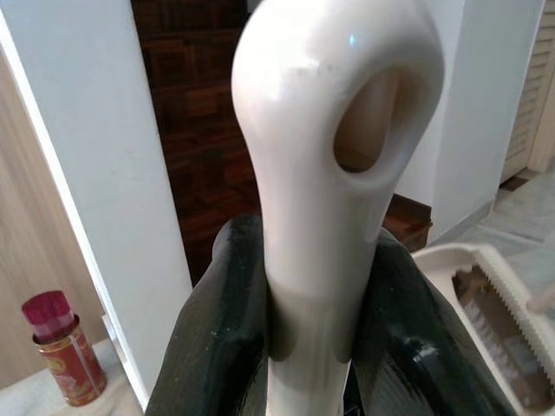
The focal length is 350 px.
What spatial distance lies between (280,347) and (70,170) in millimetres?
522

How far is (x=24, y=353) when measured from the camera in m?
0.969

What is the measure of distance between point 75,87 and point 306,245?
0.516 metres

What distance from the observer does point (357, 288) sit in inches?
2.56

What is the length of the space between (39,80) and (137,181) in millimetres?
183

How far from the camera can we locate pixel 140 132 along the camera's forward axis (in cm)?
53.4

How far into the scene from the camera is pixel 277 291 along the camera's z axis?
0.067 m

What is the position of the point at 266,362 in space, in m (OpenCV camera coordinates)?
(-0.002, 0.027, 0.062)

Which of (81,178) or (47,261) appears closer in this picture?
(81,178)

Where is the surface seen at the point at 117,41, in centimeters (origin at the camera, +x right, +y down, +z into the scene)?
(-21.9, -22.4, 47.5)

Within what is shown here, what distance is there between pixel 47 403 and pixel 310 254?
117.3cm

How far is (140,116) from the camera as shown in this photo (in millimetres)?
526

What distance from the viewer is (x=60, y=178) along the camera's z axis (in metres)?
0.523

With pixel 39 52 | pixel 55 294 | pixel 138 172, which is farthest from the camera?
pixel 55 294

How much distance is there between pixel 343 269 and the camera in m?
0.062

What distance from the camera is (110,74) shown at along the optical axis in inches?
19.07

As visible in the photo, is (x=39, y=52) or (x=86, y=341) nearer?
(x=39, y=52)

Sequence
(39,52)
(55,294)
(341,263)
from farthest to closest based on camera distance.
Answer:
1. (55,294)
2. (39,52)
3. (341,263)

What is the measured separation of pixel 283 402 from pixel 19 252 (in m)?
1.035

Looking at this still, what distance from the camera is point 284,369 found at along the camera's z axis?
0.078 metres

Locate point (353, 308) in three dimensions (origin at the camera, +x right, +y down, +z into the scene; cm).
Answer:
(1.4, 2.0, 6.8)

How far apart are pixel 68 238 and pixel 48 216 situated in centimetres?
8.0

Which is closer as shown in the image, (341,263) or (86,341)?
(341,263)
